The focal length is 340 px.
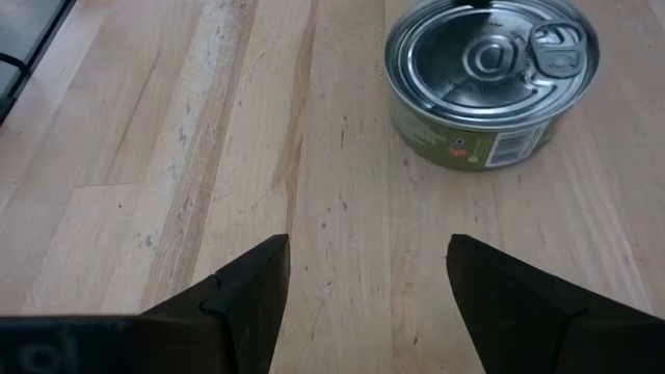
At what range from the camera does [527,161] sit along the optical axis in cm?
15.2

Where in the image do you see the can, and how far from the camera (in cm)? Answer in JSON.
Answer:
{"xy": [483, 77], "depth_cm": 13.4}

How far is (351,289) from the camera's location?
0.464 ft

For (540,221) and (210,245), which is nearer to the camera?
(540,221)

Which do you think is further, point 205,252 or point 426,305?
point 205,252

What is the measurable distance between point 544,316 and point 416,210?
9.0 cm

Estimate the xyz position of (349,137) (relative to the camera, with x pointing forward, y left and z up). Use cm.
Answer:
(17.7, -0.8, 2.7)

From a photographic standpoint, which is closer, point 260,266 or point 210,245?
point 260,266

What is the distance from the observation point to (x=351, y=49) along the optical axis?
207mm

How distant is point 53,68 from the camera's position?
10.47 inches

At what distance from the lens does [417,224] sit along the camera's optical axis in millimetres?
149

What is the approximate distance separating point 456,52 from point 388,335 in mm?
119

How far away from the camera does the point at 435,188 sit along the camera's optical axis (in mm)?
155

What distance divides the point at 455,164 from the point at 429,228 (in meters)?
0.03

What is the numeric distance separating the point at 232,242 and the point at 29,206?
0.461ft

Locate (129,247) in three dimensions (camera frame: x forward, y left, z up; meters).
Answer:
(0.173, 0.106, -0.030)

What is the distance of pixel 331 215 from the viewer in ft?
0.52

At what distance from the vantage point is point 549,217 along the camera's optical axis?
0.455 ft
